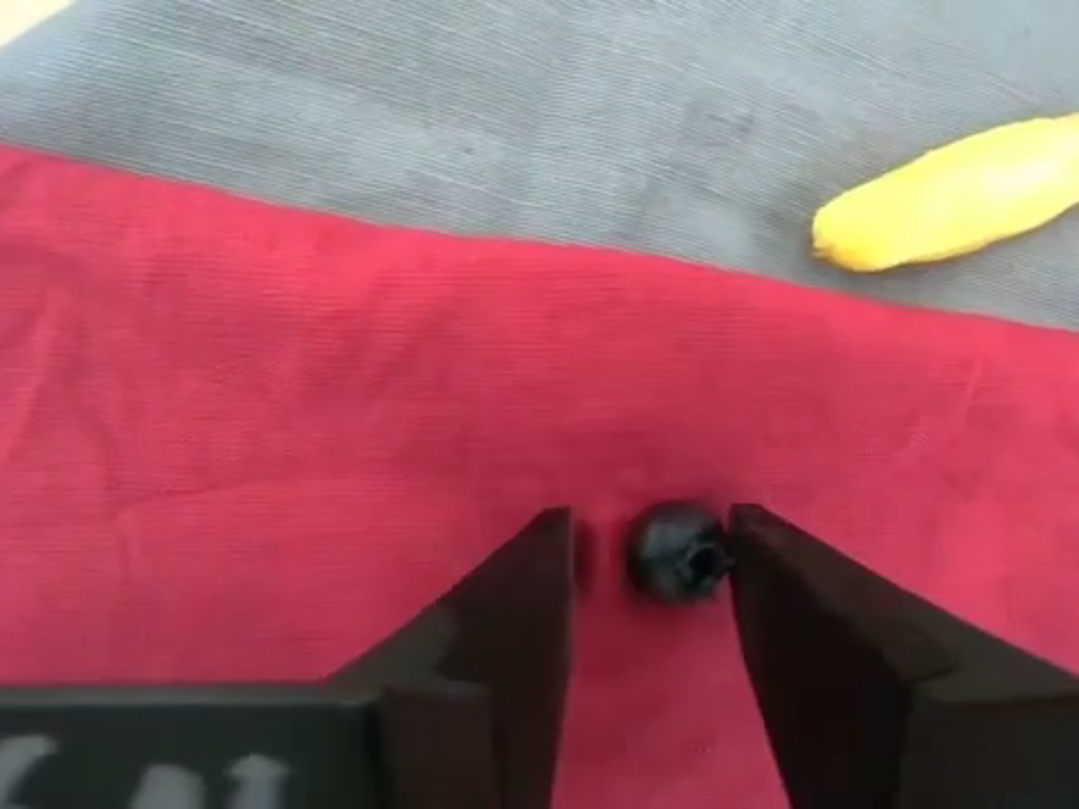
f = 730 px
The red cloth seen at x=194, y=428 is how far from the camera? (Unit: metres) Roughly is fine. About 0.09 metres.
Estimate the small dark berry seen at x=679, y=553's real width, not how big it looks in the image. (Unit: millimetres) About 14 millimetres.
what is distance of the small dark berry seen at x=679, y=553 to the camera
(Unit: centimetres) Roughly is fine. About 10 centimetres.
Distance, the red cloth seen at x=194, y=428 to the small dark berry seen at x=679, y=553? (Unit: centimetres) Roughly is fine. About 7 centimetres.
